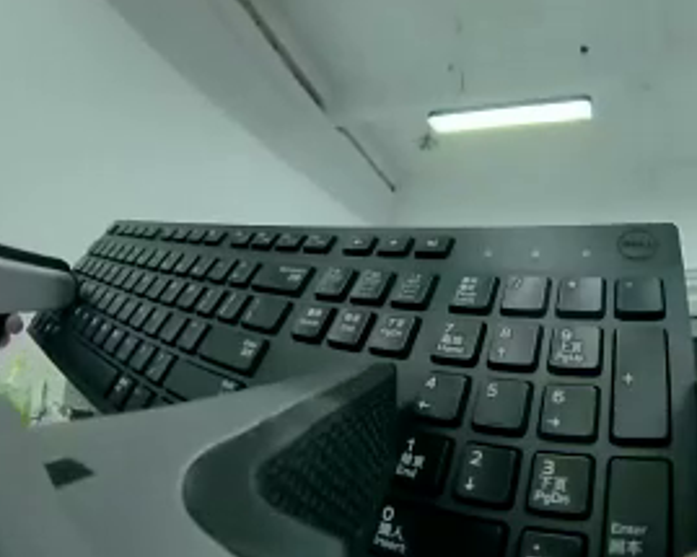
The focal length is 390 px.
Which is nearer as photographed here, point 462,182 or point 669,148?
point 669,148

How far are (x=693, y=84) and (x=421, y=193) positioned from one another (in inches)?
122.29

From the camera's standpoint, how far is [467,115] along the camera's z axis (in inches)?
98.27

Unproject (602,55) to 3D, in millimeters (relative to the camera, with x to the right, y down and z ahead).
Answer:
(1744, -1630, 2130)

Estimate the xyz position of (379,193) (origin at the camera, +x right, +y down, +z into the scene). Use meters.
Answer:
(0.325, -0.968, 4.592)

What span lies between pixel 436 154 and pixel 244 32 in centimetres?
224.4

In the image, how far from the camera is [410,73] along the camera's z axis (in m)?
3.12

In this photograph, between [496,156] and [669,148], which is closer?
[669,148]

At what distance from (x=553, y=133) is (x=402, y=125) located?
154.2cm

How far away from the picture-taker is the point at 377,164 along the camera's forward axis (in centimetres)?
447.7

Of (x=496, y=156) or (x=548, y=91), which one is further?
(x=496, y=156)

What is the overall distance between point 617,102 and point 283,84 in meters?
2.88

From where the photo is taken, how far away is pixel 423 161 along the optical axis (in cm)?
433.7

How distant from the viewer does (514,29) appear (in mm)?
2275

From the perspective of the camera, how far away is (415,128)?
381.4 cm

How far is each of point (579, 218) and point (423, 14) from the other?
2.29 m

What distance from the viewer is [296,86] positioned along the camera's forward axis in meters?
3.41

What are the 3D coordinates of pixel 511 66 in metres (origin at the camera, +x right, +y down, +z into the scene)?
(1.169, -1.665, 2.604)

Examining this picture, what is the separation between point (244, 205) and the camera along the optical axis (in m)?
3.04

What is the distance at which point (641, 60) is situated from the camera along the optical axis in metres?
1.98

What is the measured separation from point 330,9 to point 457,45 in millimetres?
1056
